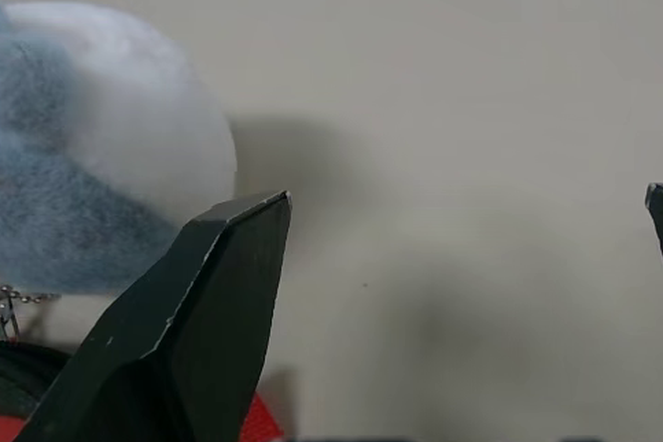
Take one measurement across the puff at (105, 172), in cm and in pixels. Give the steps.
Physical span ≈ 6.9 cm
Endpoints: (105, 8), (105, 294)
Apparent span = 294 − 8 = 286 px
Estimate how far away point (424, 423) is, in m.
0.122
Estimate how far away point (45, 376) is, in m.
0.131
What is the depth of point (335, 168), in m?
0.184
